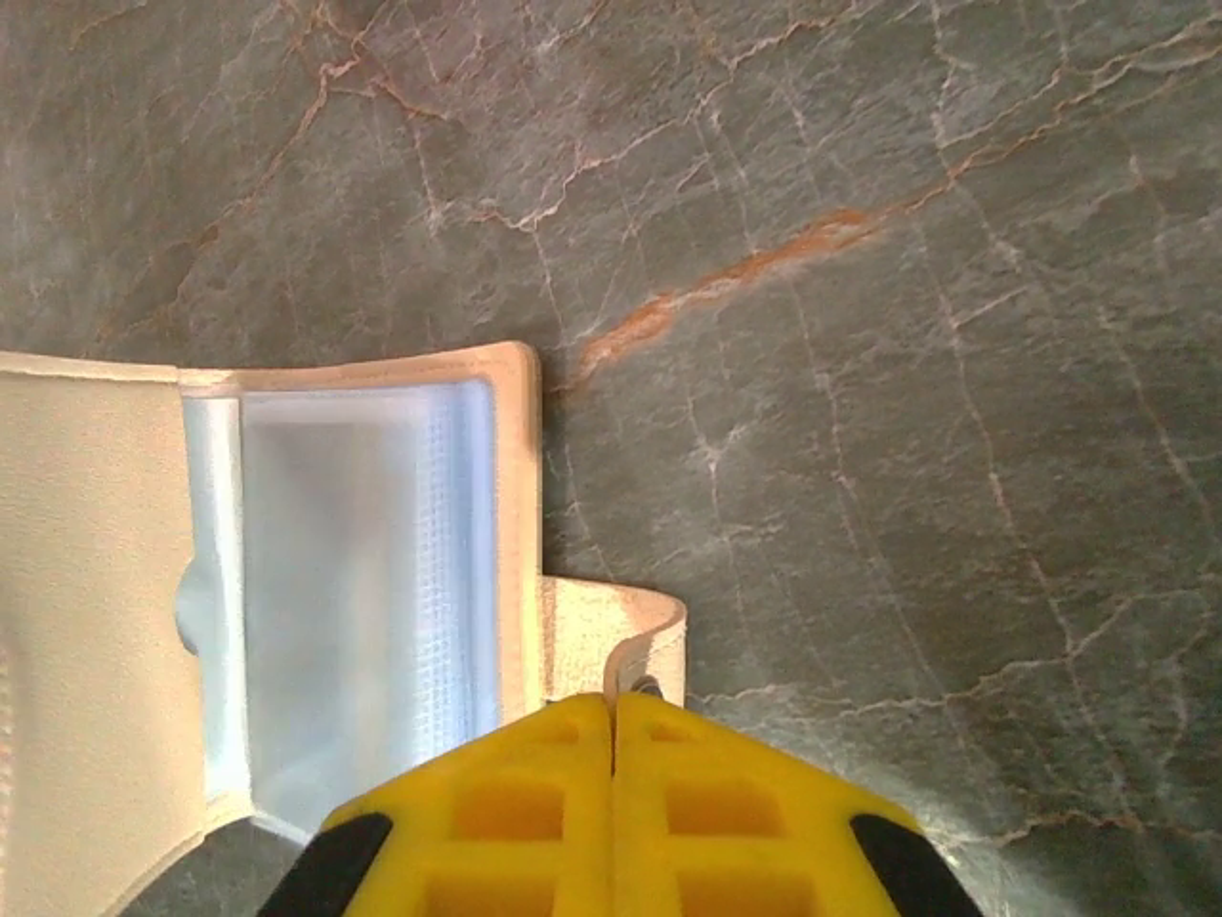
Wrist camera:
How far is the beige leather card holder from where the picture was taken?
162 millimetres
